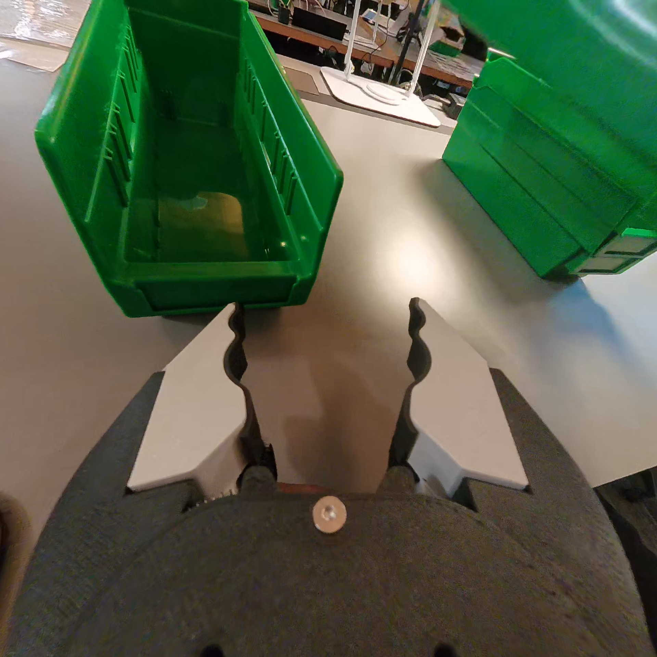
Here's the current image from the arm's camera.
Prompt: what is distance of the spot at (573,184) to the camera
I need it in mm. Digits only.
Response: 281

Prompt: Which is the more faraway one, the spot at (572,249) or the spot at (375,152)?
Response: spot at (375,152)

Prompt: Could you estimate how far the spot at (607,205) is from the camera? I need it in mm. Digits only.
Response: 257

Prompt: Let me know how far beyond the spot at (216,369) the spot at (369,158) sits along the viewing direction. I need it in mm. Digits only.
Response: 292

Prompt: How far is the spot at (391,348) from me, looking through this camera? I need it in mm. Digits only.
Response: 209

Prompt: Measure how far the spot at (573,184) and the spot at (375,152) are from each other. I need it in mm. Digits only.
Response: 240

